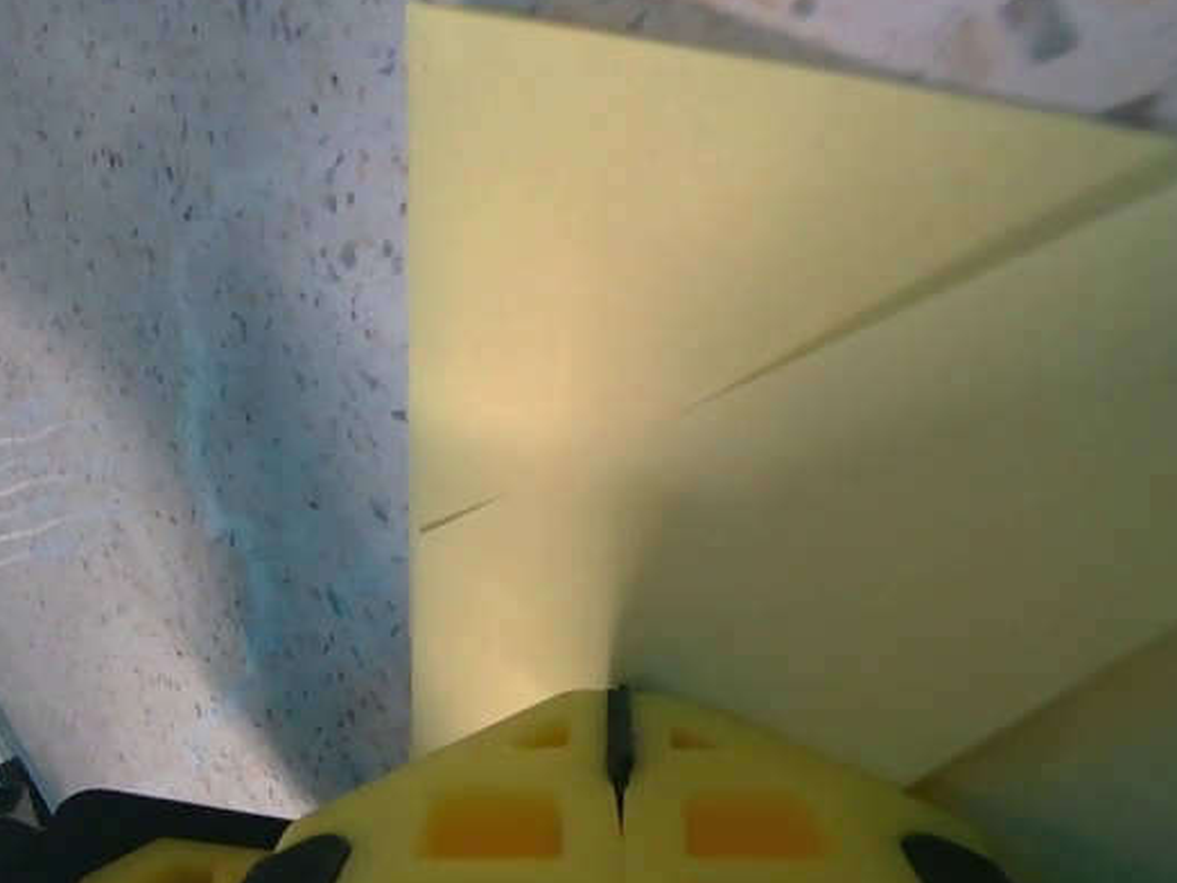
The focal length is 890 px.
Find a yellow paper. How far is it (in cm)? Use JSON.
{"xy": [875, 549], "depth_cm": 6.9}
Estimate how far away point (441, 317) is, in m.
0.101
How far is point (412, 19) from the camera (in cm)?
9.1
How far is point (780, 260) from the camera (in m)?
0.068
